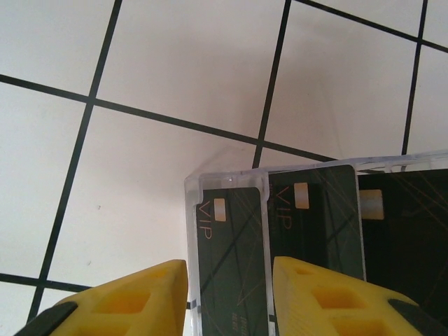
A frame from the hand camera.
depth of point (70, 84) 15.2 cm
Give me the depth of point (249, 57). 17.2 cm
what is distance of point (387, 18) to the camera 19.2 cm
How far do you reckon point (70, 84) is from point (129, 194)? 6.9 cm
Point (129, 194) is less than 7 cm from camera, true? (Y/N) N
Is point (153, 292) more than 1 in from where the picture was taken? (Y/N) Y
